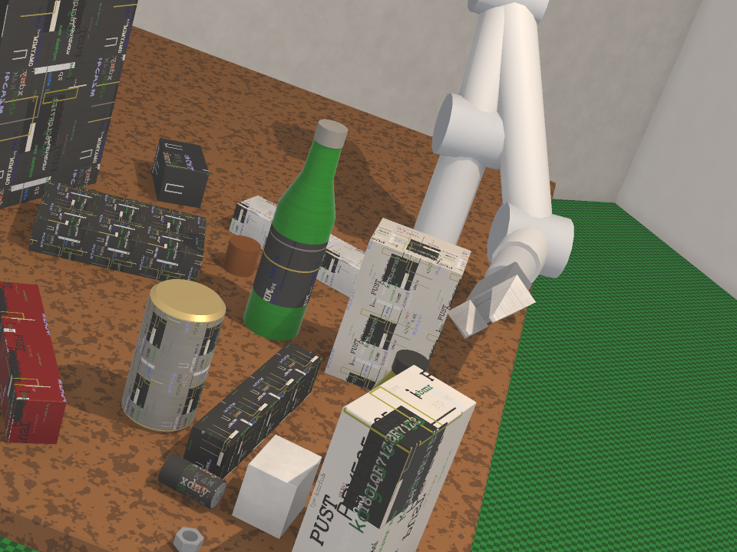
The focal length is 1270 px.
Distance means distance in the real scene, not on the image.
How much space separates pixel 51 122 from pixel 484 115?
47.9 centimetres

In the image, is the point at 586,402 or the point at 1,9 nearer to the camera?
the point at 1,9

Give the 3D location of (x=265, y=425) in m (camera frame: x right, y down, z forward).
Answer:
(-0.092, 0.132, 1.130)

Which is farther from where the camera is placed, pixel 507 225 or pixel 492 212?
pixel 492 212

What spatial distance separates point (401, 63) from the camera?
13.441 ft

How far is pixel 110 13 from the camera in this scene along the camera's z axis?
1.377 m

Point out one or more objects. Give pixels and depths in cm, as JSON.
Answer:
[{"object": "block", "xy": [276, 486], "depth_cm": 101.6}, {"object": "nut", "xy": [188, 540], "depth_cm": 99.7}]

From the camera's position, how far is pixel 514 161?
1.434 metres

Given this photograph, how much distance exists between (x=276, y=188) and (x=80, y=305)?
45.1cm

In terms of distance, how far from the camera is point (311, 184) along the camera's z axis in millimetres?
1246

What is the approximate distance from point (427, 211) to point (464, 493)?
42.9cm

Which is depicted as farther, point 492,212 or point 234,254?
point 492,212

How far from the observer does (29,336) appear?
110.0 centimetres

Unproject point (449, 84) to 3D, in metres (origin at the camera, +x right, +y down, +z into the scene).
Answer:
(0.270, -0.637, 4.236)

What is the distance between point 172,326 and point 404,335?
273mm

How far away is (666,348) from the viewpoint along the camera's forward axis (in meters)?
3.901

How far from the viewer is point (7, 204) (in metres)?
1.383

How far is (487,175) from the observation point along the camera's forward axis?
1938 millimetres
